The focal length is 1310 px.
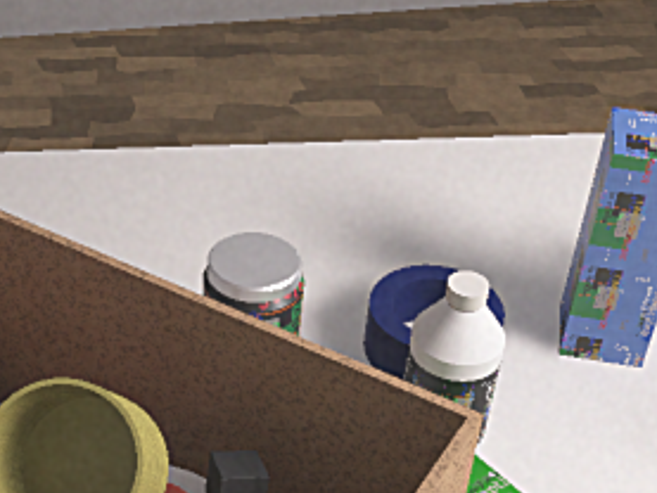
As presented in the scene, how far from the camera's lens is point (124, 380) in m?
0.901

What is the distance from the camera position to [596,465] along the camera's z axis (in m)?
1.042

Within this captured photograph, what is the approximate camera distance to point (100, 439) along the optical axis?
2.468 feet

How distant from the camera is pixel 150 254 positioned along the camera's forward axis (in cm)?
121.1

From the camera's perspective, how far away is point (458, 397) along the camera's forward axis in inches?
38.50

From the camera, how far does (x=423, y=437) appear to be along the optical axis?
78.5 centimetres

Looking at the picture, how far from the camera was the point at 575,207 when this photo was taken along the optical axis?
1.327 metres

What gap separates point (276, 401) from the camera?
83.4cm
